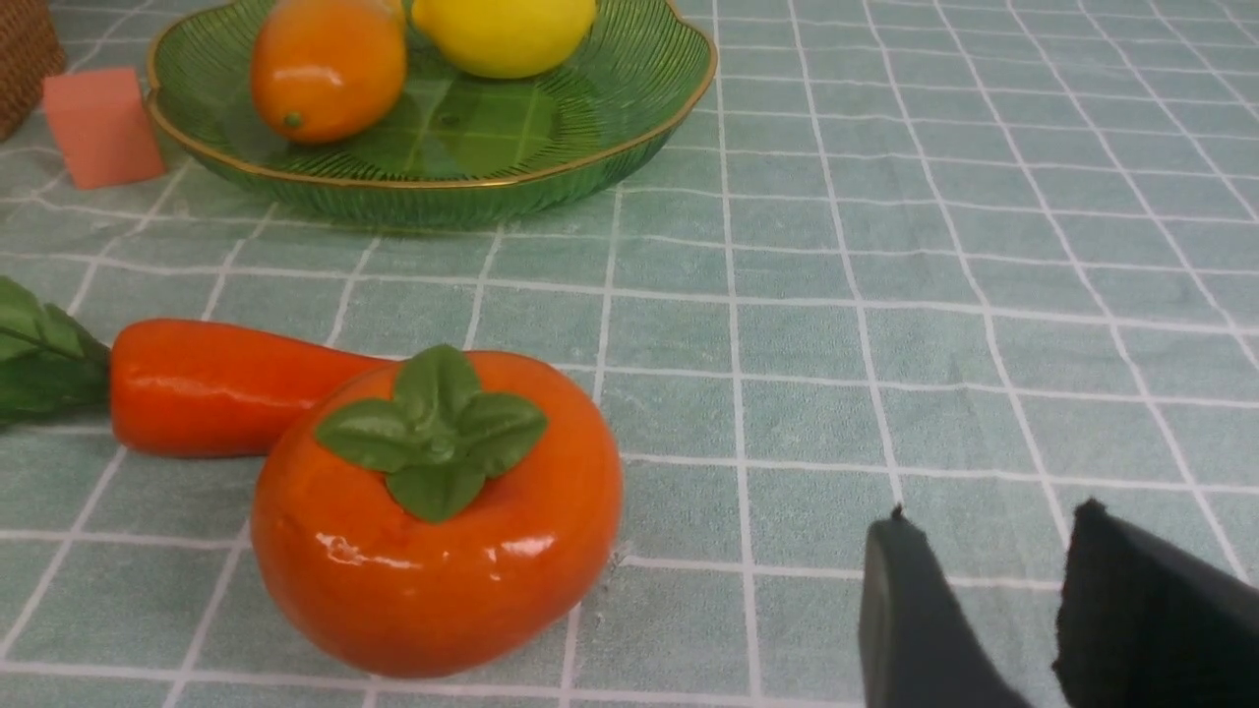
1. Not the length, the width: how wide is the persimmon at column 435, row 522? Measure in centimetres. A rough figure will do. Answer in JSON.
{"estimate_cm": 9}
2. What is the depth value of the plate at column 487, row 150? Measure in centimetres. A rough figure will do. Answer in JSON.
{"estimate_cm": 42}
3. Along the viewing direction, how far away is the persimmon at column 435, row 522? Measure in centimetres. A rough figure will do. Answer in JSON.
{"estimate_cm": 19}
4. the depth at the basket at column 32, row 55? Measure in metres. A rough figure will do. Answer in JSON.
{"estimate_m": 0.43}
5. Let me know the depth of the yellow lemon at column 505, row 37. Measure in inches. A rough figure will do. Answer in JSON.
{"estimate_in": 17}
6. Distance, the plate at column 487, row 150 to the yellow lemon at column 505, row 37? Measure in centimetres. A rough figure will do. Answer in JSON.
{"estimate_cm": 6}
